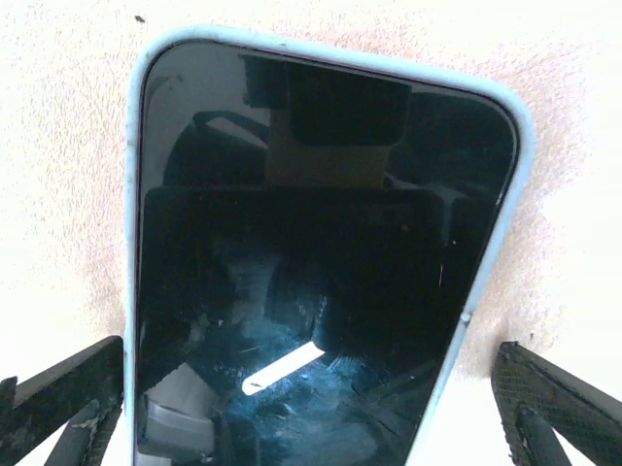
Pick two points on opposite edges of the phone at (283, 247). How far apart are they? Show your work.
Physical size ≈ 7.7 cm
Opposite edges: (128, 244), (495, 252)
Apparent size = √((495 − 128)² + (252 − 244)²) = 367 px
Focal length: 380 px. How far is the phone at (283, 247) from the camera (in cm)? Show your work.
Depth = focal length × physical size / apparent size = 380 × 7.7 / 367 = 8.0 cm
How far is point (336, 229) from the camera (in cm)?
7.7
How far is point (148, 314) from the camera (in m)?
0.09
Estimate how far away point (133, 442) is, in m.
0.10
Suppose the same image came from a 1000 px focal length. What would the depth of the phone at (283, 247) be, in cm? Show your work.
Depth = focal length × physical size / apparent size = 1000 × 7.7 / 367 = 21.0 cm
